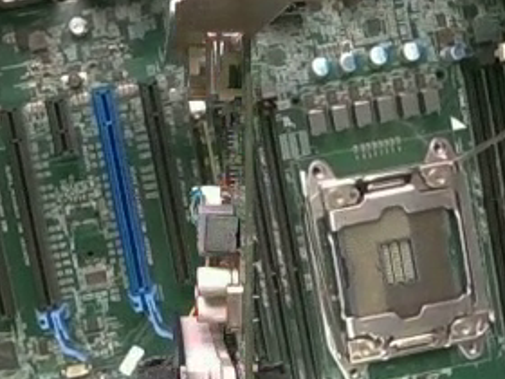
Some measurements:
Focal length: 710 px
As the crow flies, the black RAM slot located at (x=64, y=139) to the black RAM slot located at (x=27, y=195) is 29 millimeters.
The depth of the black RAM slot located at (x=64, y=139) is 303 millimeters.
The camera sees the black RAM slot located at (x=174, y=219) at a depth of 308 millimeters.
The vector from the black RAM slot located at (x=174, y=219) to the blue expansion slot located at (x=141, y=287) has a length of 33 millimeters.
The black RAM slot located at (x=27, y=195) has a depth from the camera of 305 millimeters.
